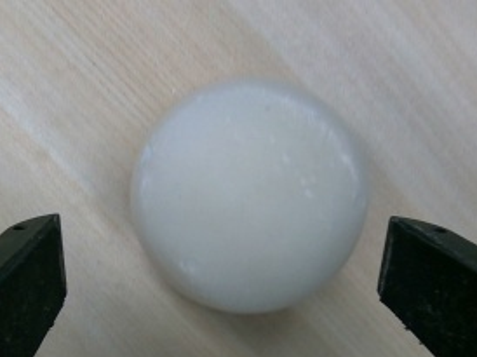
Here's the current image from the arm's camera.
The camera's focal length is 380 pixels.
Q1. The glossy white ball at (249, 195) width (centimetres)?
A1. 6.2 centimetres

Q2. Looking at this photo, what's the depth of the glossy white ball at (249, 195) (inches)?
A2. 3.9 inches

